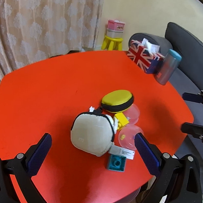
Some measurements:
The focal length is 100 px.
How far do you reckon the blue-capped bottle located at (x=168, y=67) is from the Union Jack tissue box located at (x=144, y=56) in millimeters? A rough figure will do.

Roughly 115mm in a straight line.

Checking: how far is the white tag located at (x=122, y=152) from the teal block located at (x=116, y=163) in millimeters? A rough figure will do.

I get 29mm.

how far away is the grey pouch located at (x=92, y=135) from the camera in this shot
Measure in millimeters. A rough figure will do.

Depth: 182mm.

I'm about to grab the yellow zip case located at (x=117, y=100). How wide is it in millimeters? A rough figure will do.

Maybe 80mm.

